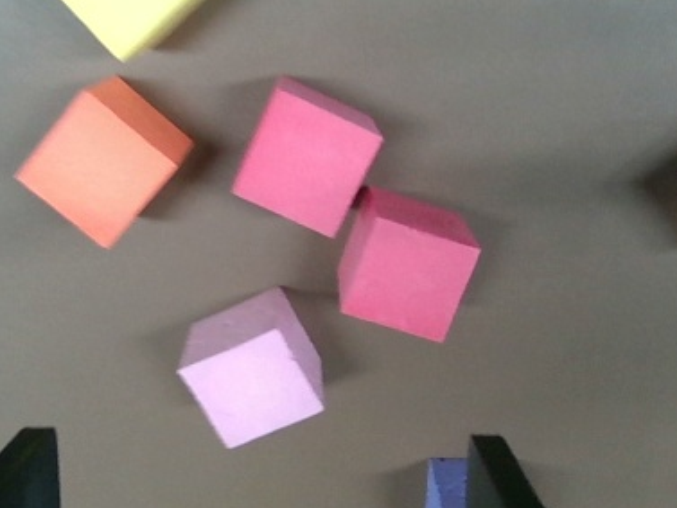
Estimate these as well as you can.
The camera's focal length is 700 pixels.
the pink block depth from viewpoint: 395 millimeters.
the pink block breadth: 77 millimeters.
